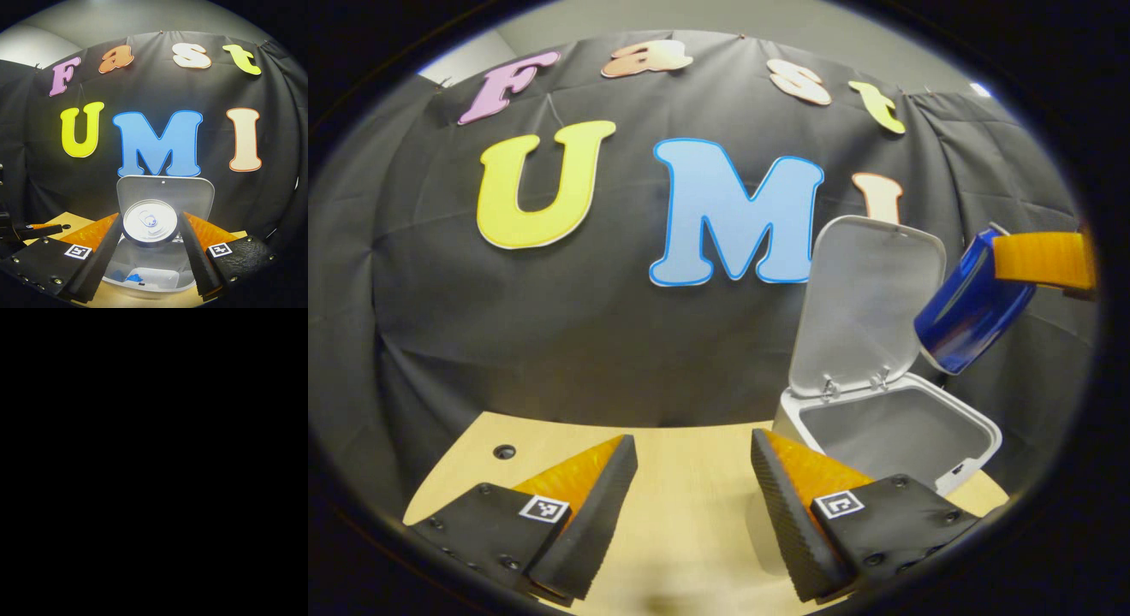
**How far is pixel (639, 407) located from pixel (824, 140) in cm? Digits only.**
78.0

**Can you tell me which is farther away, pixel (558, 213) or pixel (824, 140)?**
pixel (824, 140)

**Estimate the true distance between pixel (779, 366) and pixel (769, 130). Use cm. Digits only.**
56.4

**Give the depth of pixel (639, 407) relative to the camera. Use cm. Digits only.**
51.4

